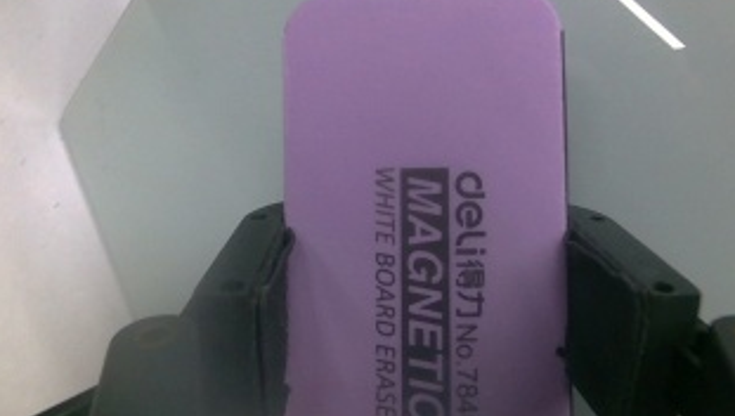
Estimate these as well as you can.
Where along the depth axis is pixel <452, 334>, counting from the camera?
Options: 8.5cm | 17.6cm
=> 8.5cm
Are the camera and the board at pixel <677, 105> less than 4.6cm apart?
Options: No | Yes
=> No
Estimate the distance from the camera to the eraser at pixel <424, 232>.
Options: 16.7cm | 8.7cm
=> 8.7cm
